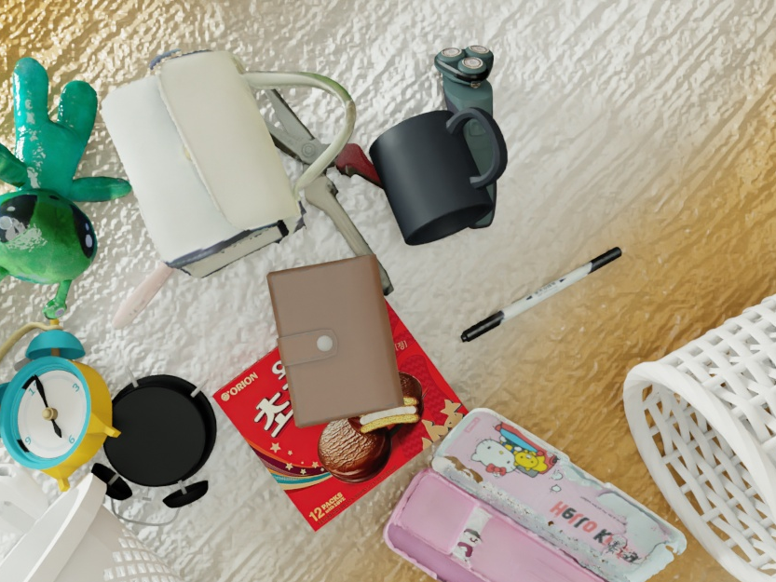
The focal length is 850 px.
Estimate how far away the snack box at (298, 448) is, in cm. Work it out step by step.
Edges: (262, 463), (421, 346)
Actual size ≈ 15.7 cm
Size in the image = sqrt((421 - 262)^2 + (463 - 346)^2) = 197 px
Depth = focal length * actual size / size in the image = 850 * 15.7 / 197 = 67.7 cm
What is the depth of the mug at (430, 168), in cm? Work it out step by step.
Edges: (384, 192), (505, 143)
Actual size ≈ 9.7 cm
Size in the image = sqrt((505 - 384)^2 + (192 - 143)^2) = 131 px
Depth = focal length * actual size / size in the image = 850 * 9.7 / 131 = 62.9 cm
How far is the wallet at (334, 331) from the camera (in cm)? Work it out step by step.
Edges: (321, 262), (349, 418)
Actual size ≈ 12.0 cm
Size in the image = sqrt((349 - 321)^2 + (418 - 262)^2) = 158 px
Depth = focal length * actual size / size in the image = 850 * 12.0 / 158 = 64.6 cm
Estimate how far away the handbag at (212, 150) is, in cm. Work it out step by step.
Edges: (101, 116), (355, 116)
Actual size ≈ 18.8 cm
Size in the image = 355 - 101 = 254 px
Depth = focal length * actual size / size in the image = 850 * 18.8 / 254 = 62.9 cm
